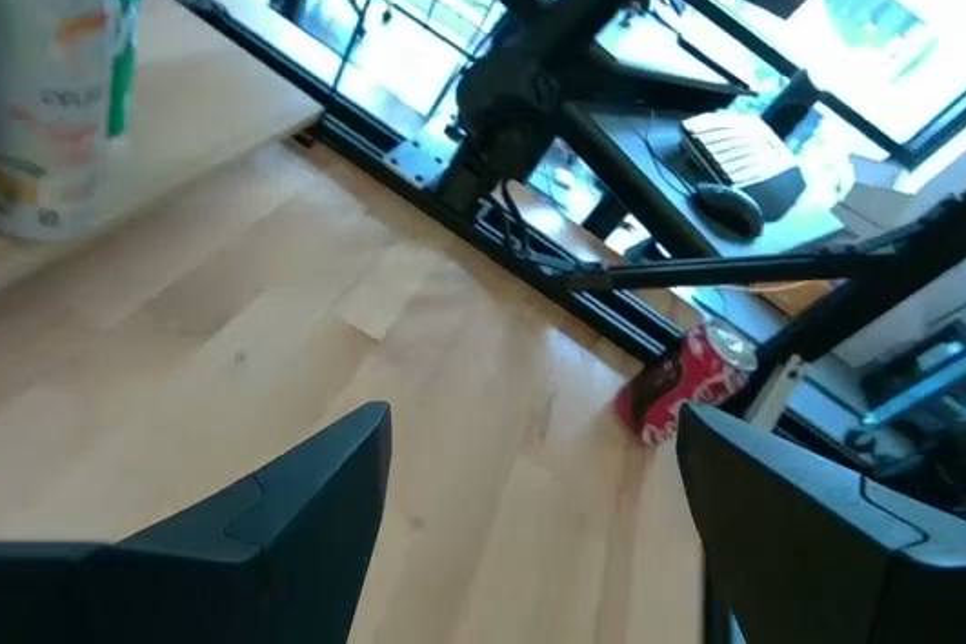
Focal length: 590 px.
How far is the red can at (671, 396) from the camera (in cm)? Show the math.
True size: about 12.5 cm
Edges: (632, 430), (740, 337)
Apparent size = sqrt((740 - 632)^2 + (430 - 337)^2) = 143 px
Depth = focal length * true size / apparent size = 590 * 12.5 / 143 = 51.6 cm
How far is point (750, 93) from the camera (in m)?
1.16
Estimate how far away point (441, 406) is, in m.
0.46
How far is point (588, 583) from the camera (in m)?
0.42
